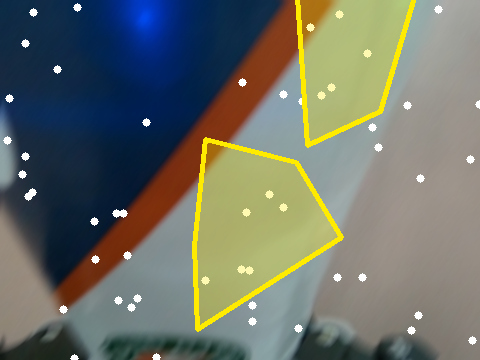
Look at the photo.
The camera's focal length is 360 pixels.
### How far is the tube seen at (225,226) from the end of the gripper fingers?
Roughly 3.3 in.

